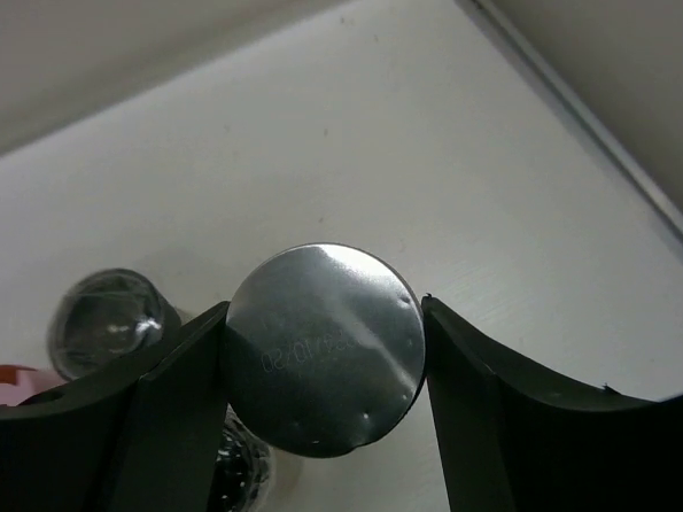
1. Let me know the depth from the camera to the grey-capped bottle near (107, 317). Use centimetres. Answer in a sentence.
The estimated depth of the grey-capped bottle near (107, 317) from the camera is 23.2 cm.
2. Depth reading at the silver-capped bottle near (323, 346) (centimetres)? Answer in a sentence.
From where the picture was taken, the silver-capped bottle near (323, 346) is about 11.7 cm away.
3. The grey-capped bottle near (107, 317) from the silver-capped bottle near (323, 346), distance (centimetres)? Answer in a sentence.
Taking depth into account, the grey-capped bottle near (107, 317) and the silver-capped bottle near (323, 346) are 16.3 cm apart.
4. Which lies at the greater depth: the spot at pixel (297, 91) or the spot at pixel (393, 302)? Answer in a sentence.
Of the spot at pixel (297, 91) and the spot at pixel (393, 302), the more distant from the viewpoint is the spot at pixel (297, 91).
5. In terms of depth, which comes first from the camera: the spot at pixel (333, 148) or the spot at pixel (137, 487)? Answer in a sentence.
Between the spot at pixel (333, 148) and the spot at pixel (137, 487), the lens is nearest to the spot at pixel (137, 487).
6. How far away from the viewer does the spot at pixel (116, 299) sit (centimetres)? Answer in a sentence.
The camera sees the spot at pixel (116, 299) at a depth of 23.5 cm.
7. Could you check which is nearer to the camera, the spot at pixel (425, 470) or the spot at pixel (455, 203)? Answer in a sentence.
Of the spot at pixel (425, 470) and the spot at pixel (455, 203), the shallower in depth is the spot at pixel (425, 470).
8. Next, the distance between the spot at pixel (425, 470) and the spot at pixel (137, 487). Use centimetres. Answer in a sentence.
The spot at pixel (425, 470) and the spot at pixel (137, 487) are 27.1 cm apart.
